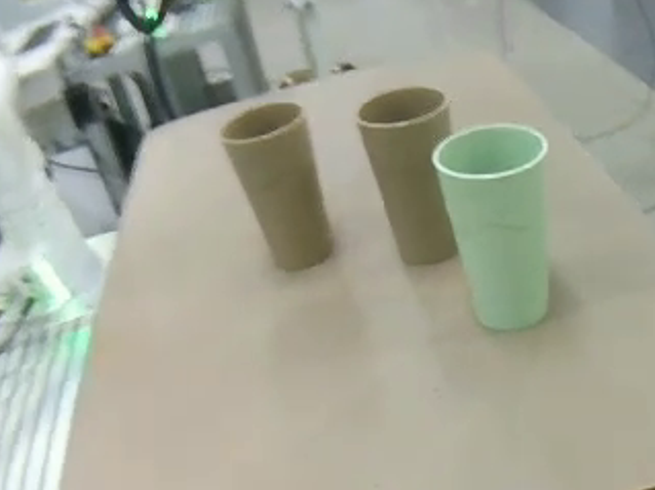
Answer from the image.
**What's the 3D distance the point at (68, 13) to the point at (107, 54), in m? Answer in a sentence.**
In the real scene, the point at (68, 13) and the point at (107, 54) are separated by 0.943m, point to point.

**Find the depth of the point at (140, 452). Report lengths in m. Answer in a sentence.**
In camera coordinates, the point at (140, 452) has a depth of 0.617m.

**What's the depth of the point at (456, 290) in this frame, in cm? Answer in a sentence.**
The point at (456, 290) sits 68.8cm from the camera.

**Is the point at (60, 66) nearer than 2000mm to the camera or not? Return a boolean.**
false

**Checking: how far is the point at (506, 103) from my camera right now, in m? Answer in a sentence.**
The distance between the lens and the point at (506, 103) is 1.019m.

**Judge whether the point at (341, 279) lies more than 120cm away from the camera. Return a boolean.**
false

